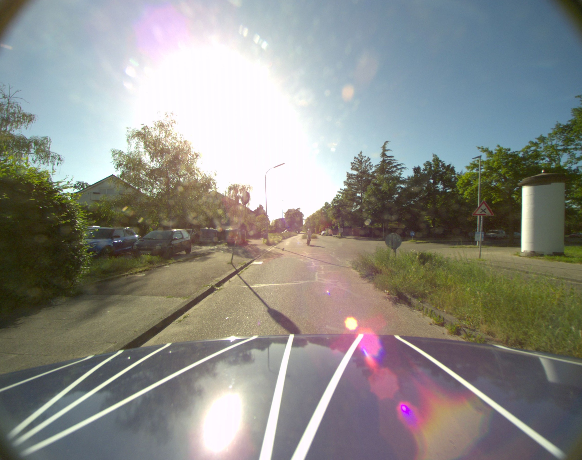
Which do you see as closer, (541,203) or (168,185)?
(541,203)

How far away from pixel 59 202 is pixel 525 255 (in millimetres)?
18367

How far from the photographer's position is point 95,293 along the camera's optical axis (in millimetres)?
5002

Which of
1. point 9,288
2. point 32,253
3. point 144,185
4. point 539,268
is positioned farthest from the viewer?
point 144,185

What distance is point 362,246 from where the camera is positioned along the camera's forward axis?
20.8m

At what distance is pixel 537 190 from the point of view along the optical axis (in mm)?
10078

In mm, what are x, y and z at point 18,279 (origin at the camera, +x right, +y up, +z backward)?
(-4995, -865, -3738)

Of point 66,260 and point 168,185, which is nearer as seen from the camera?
point 66,260

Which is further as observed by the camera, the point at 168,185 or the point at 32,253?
the point at 168,185

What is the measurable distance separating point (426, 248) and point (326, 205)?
141ft

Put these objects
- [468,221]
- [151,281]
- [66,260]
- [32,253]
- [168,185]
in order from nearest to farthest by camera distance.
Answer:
[32,253] < [66,260] < [151,281] < [168,185] < [468,221]

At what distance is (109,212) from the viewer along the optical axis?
19133 mm

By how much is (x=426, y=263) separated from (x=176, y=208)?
23.5 metres

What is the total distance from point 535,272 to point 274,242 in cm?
1871

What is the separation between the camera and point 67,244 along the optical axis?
451cm

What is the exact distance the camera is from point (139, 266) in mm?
7634

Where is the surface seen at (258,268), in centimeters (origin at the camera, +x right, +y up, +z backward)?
(-155, -163, -933)

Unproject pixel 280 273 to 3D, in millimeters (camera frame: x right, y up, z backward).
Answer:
(-470, -1613, -8069)

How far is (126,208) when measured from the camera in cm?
1960

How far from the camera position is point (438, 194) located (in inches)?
1436

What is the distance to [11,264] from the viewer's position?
12.0 feet

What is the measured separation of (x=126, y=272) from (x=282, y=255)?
8720 millimetres

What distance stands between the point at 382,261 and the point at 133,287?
722 cm
